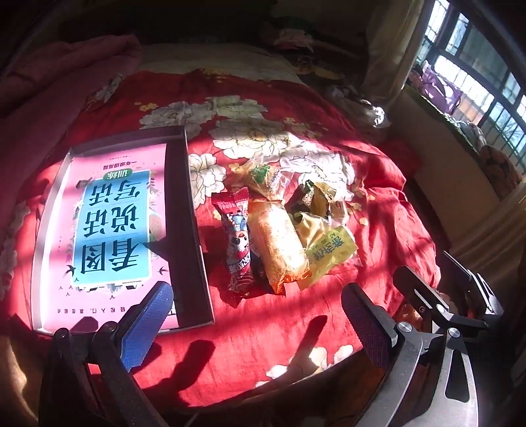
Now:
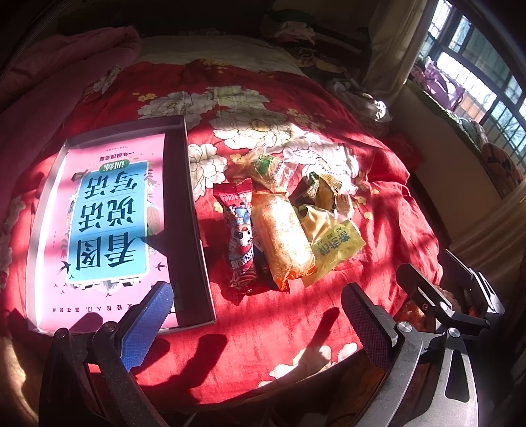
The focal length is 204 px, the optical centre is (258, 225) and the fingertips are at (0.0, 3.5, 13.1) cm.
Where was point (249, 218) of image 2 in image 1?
[245, 225]
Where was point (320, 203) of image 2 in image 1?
[315, 210]
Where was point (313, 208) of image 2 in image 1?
[307, 214]
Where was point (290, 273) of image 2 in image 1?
[285, 276]
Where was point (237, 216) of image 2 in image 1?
[234, 223]
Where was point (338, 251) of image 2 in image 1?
[332, 256]
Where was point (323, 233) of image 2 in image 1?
[317, 238]
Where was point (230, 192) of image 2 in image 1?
[228, 200]
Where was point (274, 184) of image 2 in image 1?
[271, 192]
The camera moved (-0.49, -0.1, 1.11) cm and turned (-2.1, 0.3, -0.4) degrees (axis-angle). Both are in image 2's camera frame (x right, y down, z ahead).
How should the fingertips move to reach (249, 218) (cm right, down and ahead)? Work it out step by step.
In image 1: (245, 225)
Lens distortion: small
With the camera's turn undone = (245, 225) rotated by (2.1, -0.3, 0.4) degrees = (244, 217)
Parallax in x = 244 − 249 = -5 px, too small to triangulate
Depth by eye ≈ 17.8 cm
Right of the camera = (x − centre x) × depth / focal length = (249 − 258) × 17.8 / 204 = -0.8 cm
Down from the camera = (y − centre y) × depth / focal length = (218 − 225) × 17.8 / 204 = -0.6 cm
From the fingertips = (right, down, depth) − fingertips = (-0.8, -0.6, 17.8) − (0.0, 3.5, 13.1) = (-0.8, -4.1, 4.7) cm
Would the fingertips close on that exact spot? no
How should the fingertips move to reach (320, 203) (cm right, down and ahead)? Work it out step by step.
In image 1: (315, 210)
Lens distortion: small
With the camera's turn undone = (315, 210) rotated by (2.1, -0.3, 0.4) degrees = (314, 203)
Parallax in x = 314 − 320 = -6 px, too small to triangulate
Depth by eye ≈ 24.2 cm
Right of the camera ≈ 7.6 cm
Down from the camera ≈ -2.7 cm
From the fingertips = (right, down, depth) − fingertips = (7.6, -2.7, 24.2) − (0.0, 3.5, 13.1) = (7.6, -6.2, 11.1) cm
Would the fingertips close on that exact spot? no
